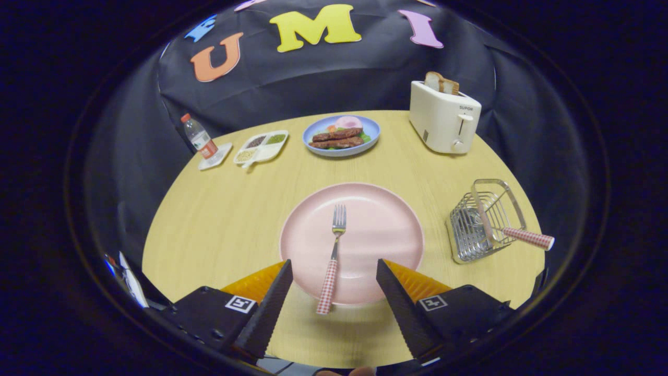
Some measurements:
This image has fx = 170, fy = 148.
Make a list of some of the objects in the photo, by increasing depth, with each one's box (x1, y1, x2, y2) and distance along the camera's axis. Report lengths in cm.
pink plate: [279, 183, 424, 304]; 24.6 cm
fork with checkered handle: [316, 205, 346, 314]; 26.0 cm
bread slice: [424, 71, 459, 95]; 26.6 cm
white toaster: [409, 81, 481, 154]; 27.7 cm
grilled meat: [309, 136, 364, 149]; 35.7 cm
grilled meat: [313, 127, 363, 142]; 37.7 cm
blue plate: [303, 114, 380, 157]; 43.6 cm
white divided sauce dish: [234, 130, 289, 168]; 44.2 cm
small white tray: [198, 143, 232, 171]; 48.4 cm

